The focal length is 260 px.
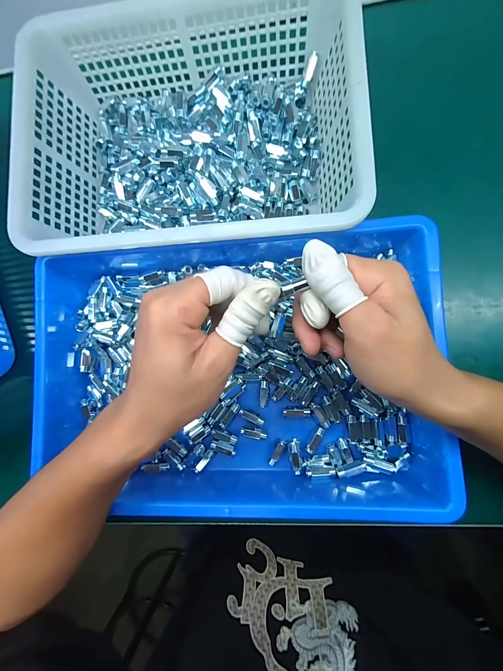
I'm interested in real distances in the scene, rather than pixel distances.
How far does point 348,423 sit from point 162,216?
28.9 centimetres

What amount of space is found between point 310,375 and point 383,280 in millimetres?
144

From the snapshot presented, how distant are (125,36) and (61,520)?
42.5 centimetres

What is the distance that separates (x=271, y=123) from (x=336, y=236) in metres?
0.151

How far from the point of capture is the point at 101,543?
1100mm

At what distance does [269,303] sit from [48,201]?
0.267 metres

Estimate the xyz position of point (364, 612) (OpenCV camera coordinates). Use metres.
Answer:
(0.108, 0.264, 0.252)

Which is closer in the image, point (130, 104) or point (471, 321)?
point (471, 321)

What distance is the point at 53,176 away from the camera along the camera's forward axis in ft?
0.880

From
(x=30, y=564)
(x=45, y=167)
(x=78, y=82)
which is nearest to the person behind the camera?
(x=30, y=564)

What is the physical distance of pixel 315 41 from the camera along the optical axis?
0.258 meters

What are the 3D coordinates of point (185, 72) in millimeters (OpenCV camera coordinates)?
(-71, -285, 286)

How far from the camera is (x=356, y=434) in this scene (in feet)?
0.861

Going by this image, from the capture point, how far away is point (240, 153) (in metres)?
0.279

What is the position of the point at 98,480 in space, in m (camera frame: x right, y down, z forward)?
(-0.094, 0.090, 0.163)

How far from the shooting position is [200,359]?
0.148 m

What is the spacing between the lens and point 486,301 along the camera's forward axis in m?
0.270

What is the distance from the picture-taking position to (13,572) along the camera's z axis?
16.9 centimetres

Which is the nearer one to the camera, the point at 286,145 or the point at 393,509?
the point at 393,509

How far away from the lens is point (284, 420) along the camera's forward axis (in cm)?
28.0

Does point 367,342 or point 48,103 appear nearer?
point 367,342

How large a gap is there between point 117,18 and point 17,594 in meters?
0.476

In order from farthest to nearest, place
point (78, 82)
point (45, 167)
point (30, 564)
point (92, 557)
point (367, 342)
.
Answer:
point (92, 557), point (78, 82), point (45, 167), point (30, 564), point (367, 342)
